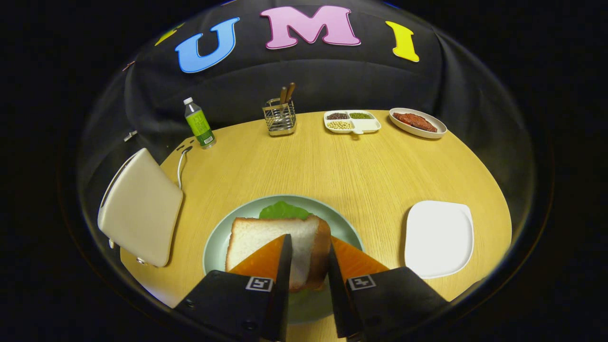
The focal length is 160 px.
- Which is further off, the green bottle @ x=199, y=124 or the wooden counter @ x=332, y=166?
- the green bottle
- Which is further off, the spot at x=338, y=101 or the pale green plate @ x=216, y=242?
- the spot at x=338, y=101
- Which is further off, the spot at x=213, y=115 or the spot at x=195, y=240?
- the spot at x=213, y=115
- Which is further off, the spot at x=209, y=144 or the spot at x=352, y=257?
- the spot at x=209, y=144
